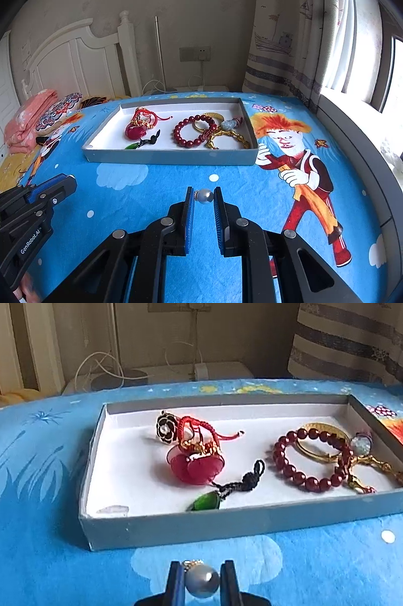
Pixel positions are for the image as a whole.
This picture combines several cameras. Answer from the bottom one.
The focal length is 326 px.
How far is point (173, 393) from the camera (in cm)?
39.7
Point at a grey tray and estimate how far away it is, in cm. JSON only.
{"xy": [257, 514], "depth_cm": 21.6}
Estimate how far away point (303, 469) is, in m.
0.290
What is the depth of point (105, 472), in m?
0.280
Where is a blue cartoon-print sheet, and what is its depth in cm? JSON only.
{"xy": [3, 567], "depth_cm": 20.5}
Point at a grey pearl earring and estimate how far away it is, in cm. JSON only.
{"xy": [202, 583], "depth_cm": 12.3}
